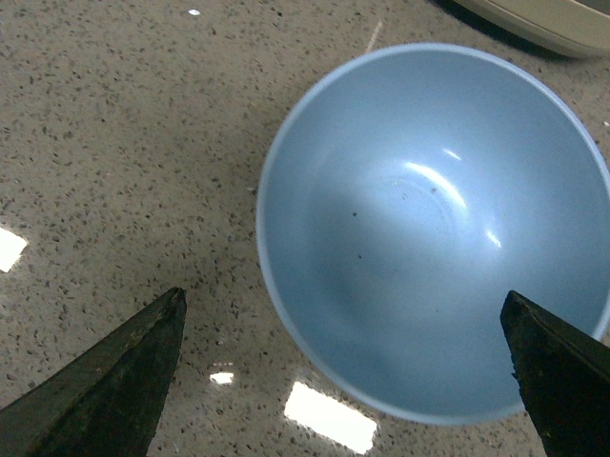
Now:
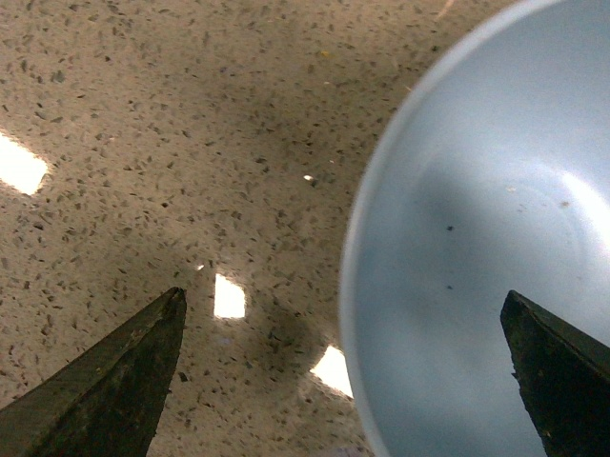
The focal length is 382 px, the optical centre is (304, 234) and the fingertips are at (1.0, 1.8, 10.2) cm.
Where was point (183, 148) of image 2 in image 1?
[159, 176]
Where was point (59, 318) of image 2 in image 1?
[72, 306]
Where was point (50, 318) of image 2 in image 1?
[65, 307]
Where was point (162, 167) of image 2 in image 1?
[144, 190]
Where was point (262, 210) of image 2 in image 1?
[218, 214]
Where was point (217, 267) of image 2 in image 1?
[189, 257]
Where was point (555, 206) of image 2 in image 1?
[427, 192]
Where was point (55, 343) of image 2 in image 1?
[69, 325]
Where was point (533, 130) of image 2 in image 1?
[399, 140]
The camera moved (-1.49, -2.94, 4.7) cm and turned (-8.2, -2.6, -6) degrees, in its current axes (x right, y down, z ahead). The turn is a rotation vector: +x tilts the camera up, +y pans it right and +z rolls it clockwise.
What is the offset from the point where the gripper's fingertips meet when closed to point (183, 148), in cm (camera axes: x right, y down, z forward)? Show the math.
Match in image 1: (159, 176)
Lens distortion: small
Corrected for the turn = (159, 176) rotated by (8.2, 2.6, 6) degrees = (184, 105)
Shift in y = 105 - 148 = -43 px
Pixels from centre = 105 - 234 = -129 px
Depth = (focal length * move down - pixels from centre * move ahead) / shift = (382 * (-2.94) - (-129) * 4.7) / (-43) = (-1123.08 - (-606.3)) / (-43) = -516.78 / (-43) = 12.0 cm
Right of the camera = (x - centre x) * depth / focal length = (183 - 304) * 12.0 / 382 = -3.8 cm
Down from the camera = (y - centre y) * depth / focal length = (148 - 234) * 12.0 / 382 = -2.7 cm
From the fingertips = (right, down, depth) - fingertips = (-3.8, -2.7, 12.0) - (1.0, 1.8, 10.2) = (-4.8, -4.5, 1.8) cm
Would closing now pinch that exact spot? no
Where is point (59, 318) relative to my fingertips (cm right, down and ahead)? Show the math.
Match in image 1: (72, 306)
Lens distortion: small
Corrected for the turn = (72, 306) rotated by (8.2, 2.6, 6) degrees = (94, 227)
Shift in y = 227 - 318 = -91 px
Pixels from centre = 227 - 234 = -7 px
Depth = (focal length * move down - pixels from centre * move ahead) / shift = (382 * (-2.94) - (-7) * 4.7) / (-91) = (-1123.08 - (-32.9)) / (-91) = -1090.18 / (-91) = 12.0 cm
Right of the camera = (x - centre x) * depth / focal length = (59 - 304) * 12.0 / 382 = -7.7 cm
Down from the camera = (y - centre y) * depth / focal length = (318 - 234) * 12.0 / 382 = 2.6 cm
From the fingertips = (right, down, depth) - fingertips = (-7.7, 2.6, 12.0) - (1.0, 1.8, 10.2) = (-8.7, 0.8, 1.8) cm
Would closing now pinch that exact spot? no
